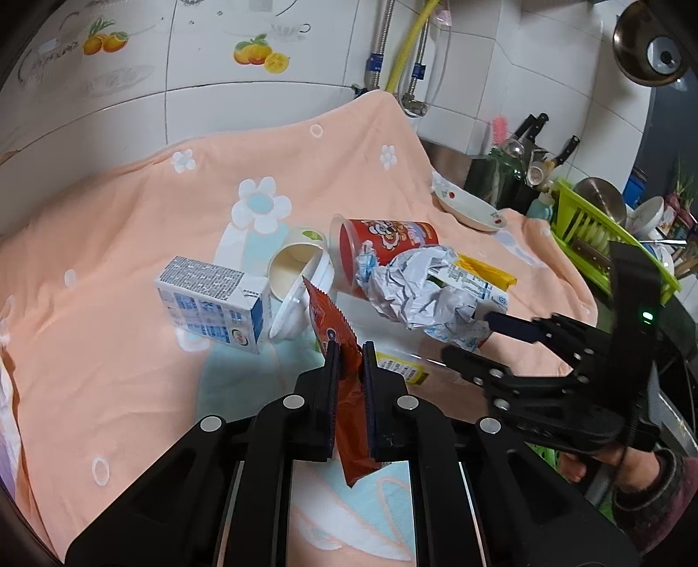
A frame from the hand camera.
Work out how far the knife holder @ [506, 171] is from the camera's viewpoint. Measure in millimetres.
601 millimetres
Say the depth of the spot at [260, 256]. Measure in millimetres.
342 millimetres
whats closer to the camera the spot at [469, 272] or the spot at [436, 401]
the spot at [436, 401]
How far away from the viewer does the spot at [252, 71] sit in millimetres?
286 millimetres
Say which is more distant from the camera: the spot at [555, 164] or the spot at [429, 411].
the spot at [555, 164]
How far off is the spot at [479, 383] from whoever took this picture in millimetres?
144 millimetres
